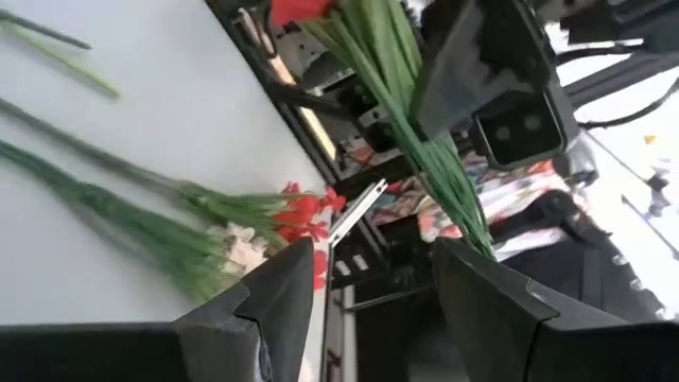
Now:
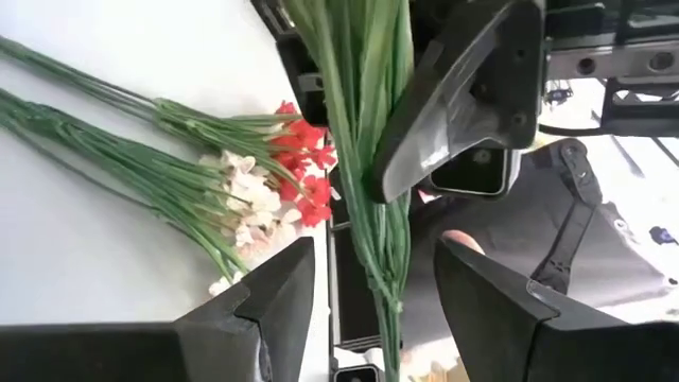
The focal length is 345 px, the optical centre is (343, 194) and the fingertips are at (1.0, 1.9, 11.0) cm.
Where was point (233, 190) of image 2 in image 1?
[232, 255]
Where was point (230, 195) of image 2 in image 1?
[228, 259]
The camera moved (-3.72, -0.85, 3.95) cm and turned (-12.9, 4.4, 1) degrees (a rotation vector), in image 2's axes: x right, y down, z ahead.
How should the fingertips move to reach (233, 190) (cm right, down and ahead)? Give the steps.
Same point in image 1: (232, 255)
Lens distortion: small
Corrected for the turn = (232, 255) rotated by (12.9, -4.4, -1) degrees = (204, 179)
Disparity in x = 204 − 233 = -29 px
Pixels from centre = 204 − 343 = -139 px
Depth = (focal length × move right − pixels from centre × move ahead) / disparity = (345 × (-3.72) − (-139) × 3.95) / (-29) = (-1283.4 − (-549.05)) / (-29) = -734.35 / (-29) = 25.3 cm
Right of the camera = (x − centre x) × depth / focal length = (233 − 343) × 25.3 / 345 = -8.1 cm
Down from the camera = (y − centre y) × depth / focal length = (190 − 194) × 25.3 / 345 = -0.3 cm
From the fingertips = (right, down, depth) − fingertips = (-8.1, -0.3, 25.3) − (1.0, 1.9, 11.0) = (-9.1, -2.2, 14.3) cm
Is that point where the fingertips would close? no
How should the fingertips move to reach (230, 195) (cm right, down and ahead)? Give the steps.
Same point in image 1: (228, 259)
Lens distortion: small
Corrected for the turn = (228, 259) rotated by (12.9, -4.4, -1) degrees = (200, 184)
Disparity in x = 200 − 230 = -30 px
Pixels from centre = 200 − 343 = -143 px
Depth = (focal length × move right − pixels from centre × move ahead) / disparity = (345 × (-3.72) − (-143) × 3.95) / (-30) = (-1283.4 − (-564.85)) / (-30) = -718.55 / (-30) = 24.0 cm
Right of the camera = (x − centre x) × depth / focal length = (230 − 343) × 24.0 / 345 = -7.9 cm
Down from the camera = (y − centre y) × depth / focal length = (195 − 194) × 24.0 / 345 = 0.1 cm
From the fingertips = (right, down, depth) − fingertips = (-7.9, 0.1, 24.0) − (1.0, 1.9, 11.0) = (-8.9, -1.8, 13.0) cm
Is that point where the fingertips would close? no
